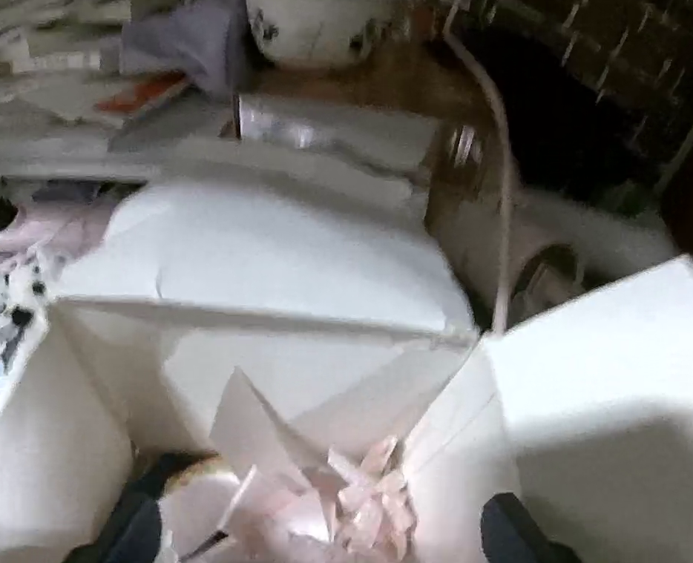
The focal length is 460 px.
Query: Is pixel (345, 48) at a shallower depth than pixel (96, 491)?
Result: No.
Query: Measure the straight-line distance from pixel (223, 204) to pixel (96, 491). Measure in mm.
Result: 131 mm.
Query: Ranking pixel (97, 56) and pixel (455, 501) by distance from the camera, which comes out farther?
Result: Pixel (97, 56).
Query: For this image, is pixel (376, 61) less than 700 mm away from the camera?
Result: Yes.
Query: Depth reading at pixel (438, 294)? Measure in mm.
Result: 158 mm.
Query: Let me know the depth of pixel (223, 204). Measure in mm.
Result: 184 mm.
Query: Estimate how far pixel (376, 61) lies from pixel (438, 294) in the physical scene. Measure in mm.
Result: 234 mm.
